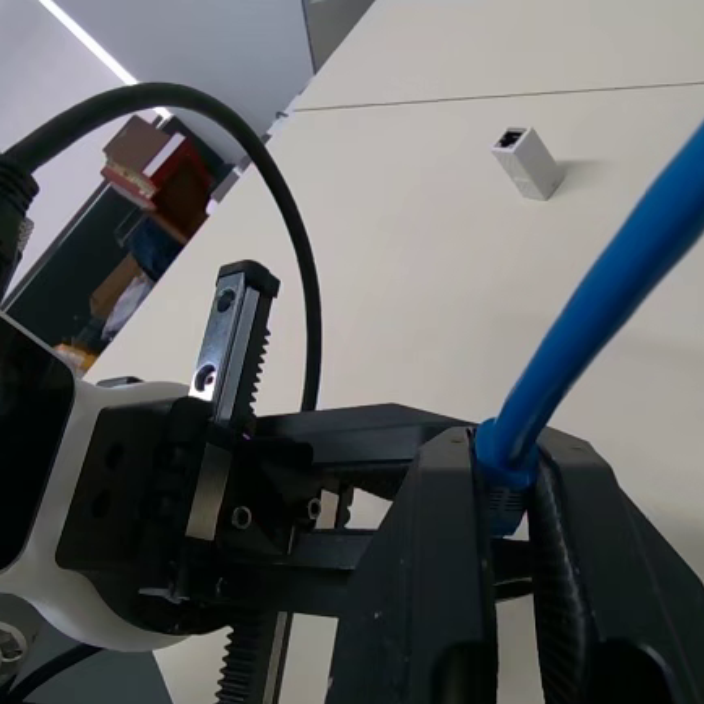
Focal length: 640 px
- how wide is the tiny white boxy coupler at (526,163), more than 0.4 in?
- yes
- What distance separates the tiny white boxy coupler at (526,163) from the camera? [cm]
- 31.0 cm from the camera.
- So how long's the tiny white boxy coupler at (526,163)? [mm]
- Somewhere around 40 mm.
